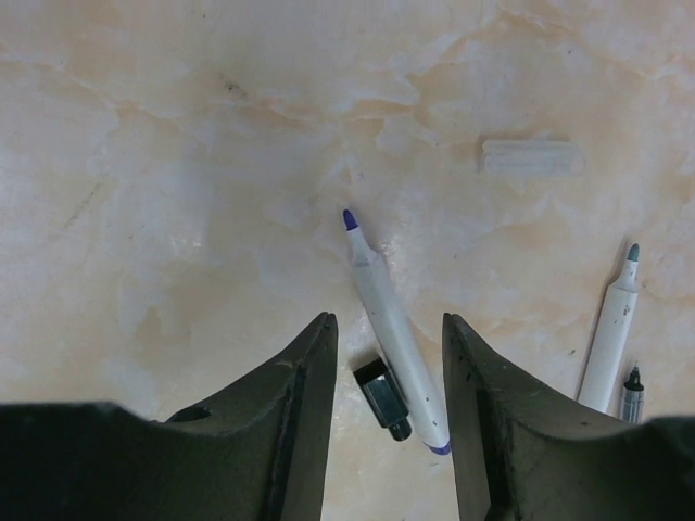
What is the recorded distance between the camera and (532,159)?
180 mm

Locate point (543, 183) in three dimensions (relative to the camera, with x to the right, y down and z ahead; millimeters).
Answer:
(80, -31, 184)

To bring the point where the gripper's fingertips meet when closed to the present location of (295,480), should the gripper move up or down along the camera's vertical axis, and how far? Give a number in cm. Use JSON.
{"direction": "down", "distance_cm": 1.9}

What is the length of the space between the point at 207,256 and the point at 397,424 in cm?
10.0

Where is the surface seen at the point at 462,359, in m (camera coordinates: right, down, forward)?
(0.025, 0.022, 0.101)

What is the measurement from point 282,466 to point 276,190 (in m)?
0.11

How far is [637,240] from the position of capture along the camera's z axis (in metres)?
0.20

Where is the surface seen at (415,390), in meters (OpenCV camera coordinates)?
(0.027, 0.052, 0.185)

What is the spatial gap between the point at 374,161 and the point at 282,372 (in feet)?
0.32

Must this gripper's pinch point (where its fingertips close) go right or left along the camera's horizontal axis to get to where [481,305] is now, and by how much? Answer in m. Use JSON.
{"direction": "right", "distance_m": 0.043}

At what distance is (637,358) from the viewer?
21.8 cm

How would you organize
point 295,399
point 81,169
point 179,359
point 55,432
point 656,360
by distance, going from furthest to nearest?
1. point 656,360
2. point 179,359
3. point 81,169
4. point 295,399
5. point 55,432

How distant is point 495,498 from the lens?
0.06 meters

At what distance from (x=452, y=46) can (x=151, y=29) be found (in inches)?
3.86

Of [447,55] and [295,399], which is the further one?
[447,55]

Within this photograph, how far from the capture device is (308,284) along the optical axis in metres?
0.18

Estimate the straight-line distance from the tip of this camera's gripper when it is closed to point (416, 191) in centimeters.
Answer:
5.4

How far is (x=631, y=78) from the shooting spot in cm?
18.0

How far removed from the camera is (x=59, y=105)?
0.483 feet

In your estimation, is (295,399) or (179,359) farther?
(179,359)

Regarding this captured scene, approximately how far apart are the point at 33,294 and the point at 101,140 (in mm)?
55

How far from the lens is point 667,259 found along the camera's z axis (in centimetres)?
20.6

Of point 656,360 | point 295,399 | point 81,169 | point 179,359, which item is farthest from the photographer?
point 656,360

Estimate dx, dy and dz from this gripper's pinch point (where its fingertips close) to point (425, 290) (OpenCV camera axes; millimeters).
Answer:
(18, -7, 37)

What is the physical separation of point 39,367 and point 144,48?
0.11 m

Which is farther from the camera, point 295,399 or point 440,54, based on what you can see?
point 440,54

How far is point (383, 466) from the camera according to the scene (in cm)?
20.4
